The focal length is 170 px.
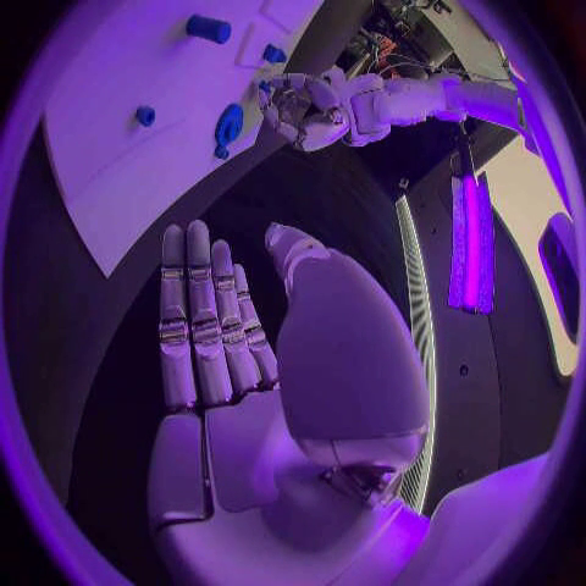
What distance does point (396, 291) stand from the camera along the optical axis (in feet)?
5.61

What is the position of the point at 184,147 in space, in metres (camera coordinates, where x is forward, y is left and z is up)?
(0.157, 0.136, 0.150)

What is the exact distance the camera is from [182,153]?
6.29 inches

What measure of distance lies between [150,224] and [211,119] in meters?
0.14

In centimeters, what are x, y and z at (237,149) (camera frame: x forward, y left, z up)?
(29.6, 11.3, 24.6)

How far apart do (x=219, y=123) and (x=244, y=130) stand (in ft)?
0.34

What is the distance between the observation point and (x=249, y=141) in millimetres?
322

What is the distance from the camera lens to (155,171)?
5.27 inches

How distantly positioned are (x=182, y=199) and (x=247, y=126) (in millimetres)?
178

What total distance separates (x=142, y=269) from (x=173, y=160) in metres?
0.15

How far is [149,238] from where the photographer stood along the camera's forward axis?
7.59 inches

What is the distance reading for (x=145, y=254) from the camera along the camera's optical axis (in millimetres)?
198

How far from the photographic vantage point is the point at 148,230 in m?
0.18

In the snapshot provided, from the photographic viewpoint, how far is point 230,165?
1.051 feet

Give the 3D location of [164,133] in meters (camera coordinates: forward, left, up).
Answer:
(0.113, 0.134, 0.135)

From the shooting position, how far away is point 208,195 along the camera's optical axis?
308 mm
